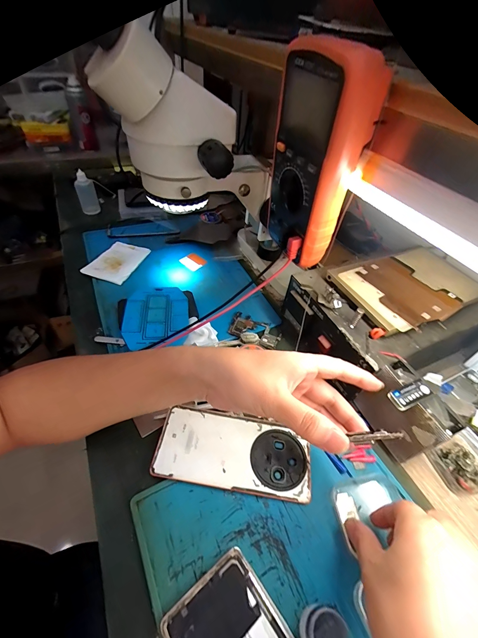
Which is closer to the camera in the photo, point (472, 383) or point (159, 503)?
point (159, 503)

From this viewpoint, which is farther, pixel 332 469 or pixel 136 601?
pixel 332 469

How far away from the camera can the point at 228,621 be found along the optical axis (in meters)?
0.212

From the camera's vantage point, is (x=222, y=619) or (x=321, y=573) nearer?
(x=222, y=619)

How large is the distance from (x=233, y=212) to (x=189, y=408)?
0.483 metres

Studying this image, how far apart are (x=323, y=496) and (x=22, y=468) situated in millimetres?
1055

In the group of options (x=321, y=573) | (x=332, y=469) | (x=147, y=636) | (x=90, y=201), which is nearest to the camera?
(x=147, y=636)

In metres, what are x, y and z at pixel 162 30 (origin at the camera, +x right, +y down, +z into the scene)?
(-0.147, -0.549, 0.537)

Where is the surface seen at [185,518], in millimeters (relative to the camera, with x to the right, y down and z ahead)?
(-50, 184, 260)

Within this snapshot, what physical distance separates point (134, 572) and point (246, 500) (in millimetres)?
108

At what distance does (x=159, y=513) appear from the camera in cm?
26.2

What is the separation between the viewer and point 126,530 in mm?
251

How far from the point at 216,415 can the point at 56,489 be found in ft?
3.202

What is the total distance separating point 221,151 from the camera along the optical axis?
28.8cm

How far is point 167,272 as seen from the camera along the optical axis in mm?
495

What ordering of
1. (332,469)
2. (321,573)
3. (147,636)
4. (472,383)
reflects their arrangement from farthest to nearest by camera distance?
(472,383) > (332,469) > (321,573) > (147,636)

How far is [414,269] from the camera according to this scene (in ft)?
1.256

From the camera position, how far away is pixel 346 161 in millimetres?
230

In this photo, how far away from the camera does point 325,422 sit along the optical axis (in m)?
0.203

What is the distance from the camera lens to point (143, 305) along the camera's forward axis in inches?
16.17

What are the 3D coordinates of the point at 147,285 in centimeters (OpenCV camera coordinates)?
(-14.3, -5.2, 44.2)

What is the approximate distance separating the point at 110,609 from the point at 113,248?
48.2 cm

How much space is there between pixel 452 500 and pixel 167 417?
31.6 centimetres
